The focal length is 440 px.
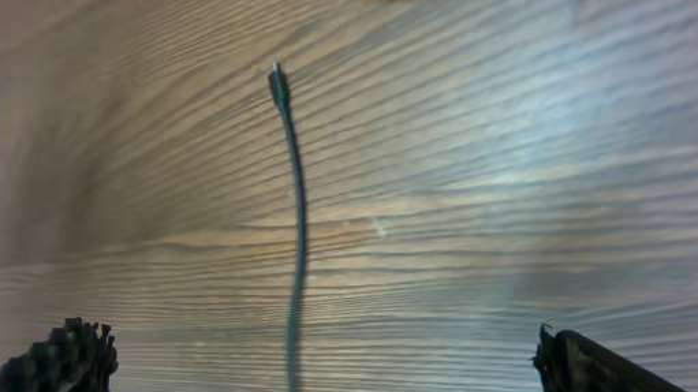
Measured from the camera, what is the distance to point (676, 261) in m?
0.21

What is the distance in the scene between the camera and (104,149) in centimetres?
36.7

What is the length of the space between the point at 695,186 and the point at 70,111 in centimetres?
45.0

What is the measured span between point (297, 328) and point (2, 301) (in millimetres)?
349

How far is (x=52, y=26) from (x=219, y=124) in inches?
8.57

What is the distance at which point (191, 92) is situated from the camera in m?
0.33

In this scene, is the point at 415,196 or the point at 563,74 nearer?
the point at 563,74

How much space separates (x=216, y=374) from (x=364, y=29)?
0.26m

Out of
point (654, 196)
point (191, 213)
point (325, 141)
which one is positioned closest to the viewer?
point (654, 196)

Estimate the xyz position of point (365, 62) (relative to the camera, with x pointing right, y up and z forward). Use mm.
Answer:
(10, 82, 270)

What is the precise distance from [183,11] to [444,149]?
0.22m

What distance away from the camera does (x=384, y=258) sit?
270 mm

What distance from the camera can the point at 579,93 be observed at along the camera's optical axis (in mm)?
225

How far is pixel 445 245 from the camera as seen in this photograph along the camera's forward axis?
10.03 inches

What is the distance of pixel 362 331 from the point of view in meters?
0.28

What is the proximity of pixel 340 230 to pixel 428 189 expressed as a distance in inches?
2.42

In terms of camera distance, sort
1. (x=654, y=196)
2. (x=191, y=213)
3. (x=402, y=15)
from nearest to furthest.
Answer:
(x=654, y=196), (x=402, y=15), (x=191, y=213)

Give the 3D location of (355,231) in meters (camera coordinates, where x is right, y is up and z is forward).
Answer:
(0.004, -0.022, 0.277)

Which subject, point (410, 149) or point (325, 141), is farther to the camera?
point (325, 141)

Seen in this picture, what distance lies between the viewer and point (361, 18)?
270 mm

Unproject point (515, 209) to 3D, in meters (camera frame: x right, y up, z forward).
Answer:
(0.089, -0.007, 0.239)

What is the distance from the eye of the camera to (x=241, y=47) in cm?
30.7

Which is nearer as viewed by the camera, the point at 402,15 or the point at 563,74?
the point at 563,74
